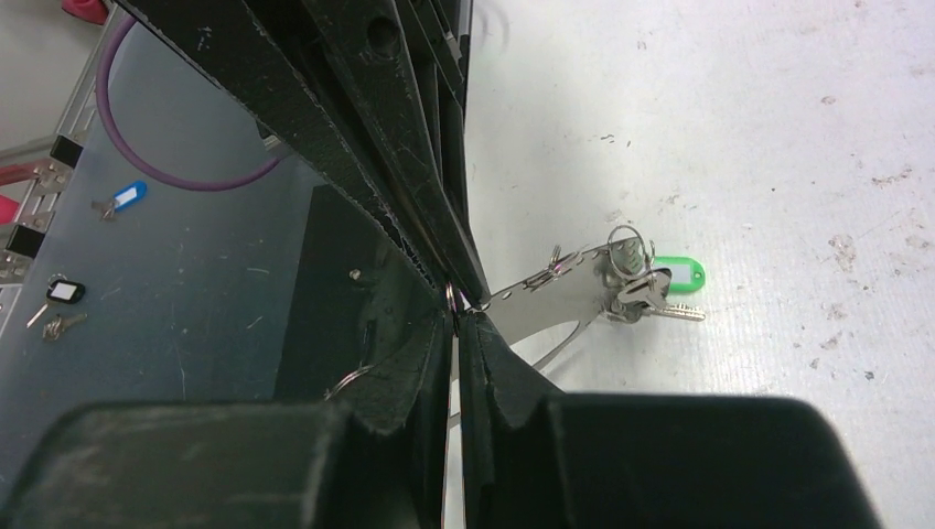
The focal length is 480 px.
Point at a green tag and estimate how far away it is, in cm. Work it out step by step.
Position in the image: (686, 269)
Edges: (679, 257), (679, 292)
Size in pixels = 292 - 257 = 35 px
Physical size ≈ 2.0 cm
Distance = focal length × physical size / size in pixels = 480 × 2.0 / 35 = 27.4 cm
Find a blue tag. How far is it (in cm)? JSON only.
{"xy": [131, 193], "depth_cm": 50.9}
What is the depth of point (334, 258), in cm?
37.4
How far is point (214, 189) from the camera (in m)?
0.470
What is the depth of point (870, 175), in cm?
26.4
